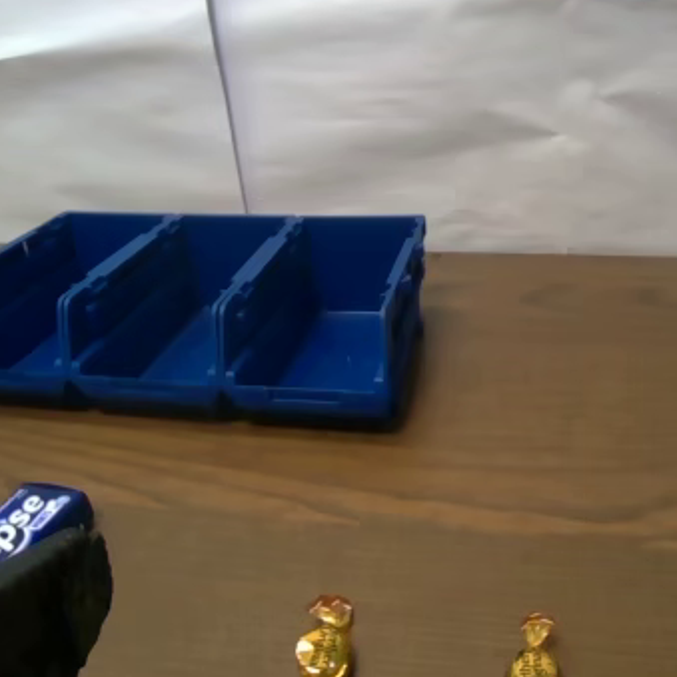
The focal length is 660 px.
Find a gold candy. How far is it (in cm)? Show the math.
Position in the image: (324, 650)
Endpoints: (298, 641), (350, 643)
Apparent size = sqrt((350 - 298)^2 + (643 - 641)^2) = 52 px
Physical size: about 2.1 cm
Depth = focal length * physical size / apparent size = 660 * 2.1 / 52 = 26.7 cm
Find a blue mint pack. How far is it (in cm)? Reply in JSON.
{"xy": [48, 508], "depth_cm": 31.5}
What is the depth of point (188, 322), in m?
0.508
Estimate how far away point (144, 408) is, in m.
0.420
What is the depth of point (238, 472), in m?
0.367
